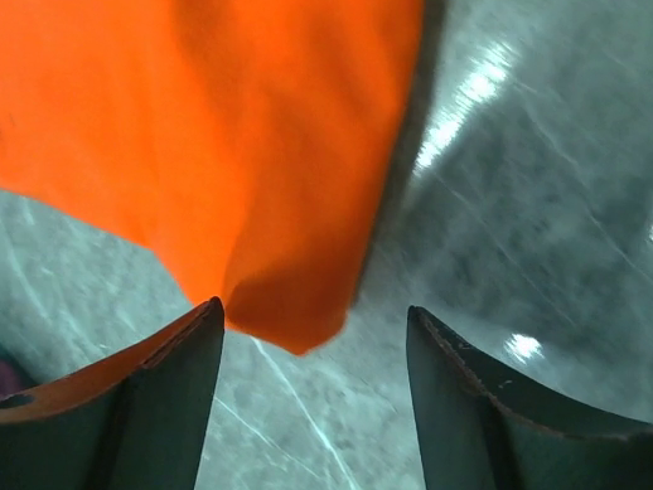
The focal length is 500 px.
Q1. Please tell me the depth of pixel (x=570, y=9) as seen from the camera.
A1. 11.6 centimeters

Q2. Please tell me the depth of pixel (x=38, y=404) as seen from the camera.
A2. 7.3 centimeters

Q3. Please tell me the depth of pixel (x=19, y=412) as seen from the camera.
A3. 6.7 centimeters

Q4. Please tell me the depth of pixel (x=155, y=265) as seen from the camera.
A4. 21.8 centimeters

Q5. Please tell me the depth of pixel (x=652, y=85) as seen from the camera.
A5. 11.3 centimeters

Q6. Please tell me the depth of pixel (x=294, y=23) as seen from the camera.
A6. 13.5 centimeters

